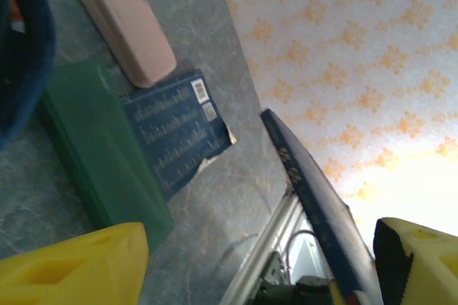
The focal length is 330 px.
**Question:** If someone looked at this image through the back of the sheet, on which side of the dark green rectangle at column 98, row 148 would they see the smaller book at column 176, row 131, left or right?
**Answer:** left

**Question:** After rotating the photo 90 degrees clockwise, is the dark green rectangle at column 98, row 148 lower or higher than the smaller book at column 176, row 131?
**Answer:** higher

